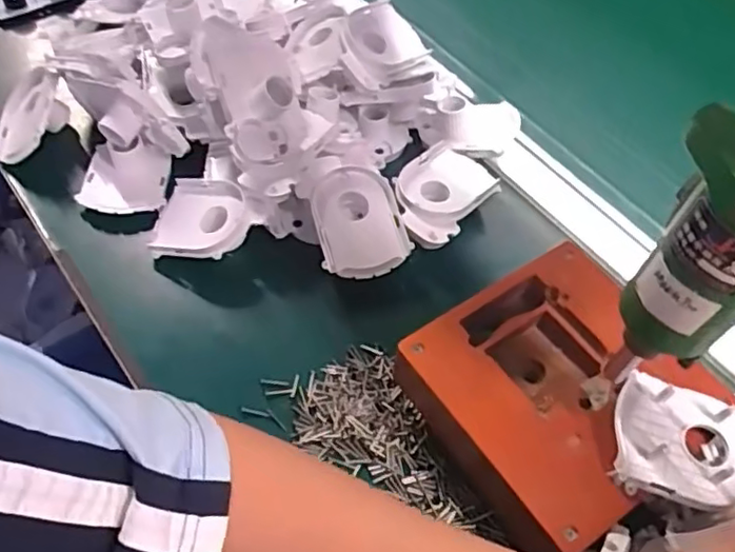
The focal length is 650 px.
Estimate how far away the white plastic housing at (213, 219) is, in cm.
50.7
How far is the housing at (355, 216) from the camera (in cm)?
50.9
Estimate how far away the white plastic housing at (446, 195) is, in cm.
53.2
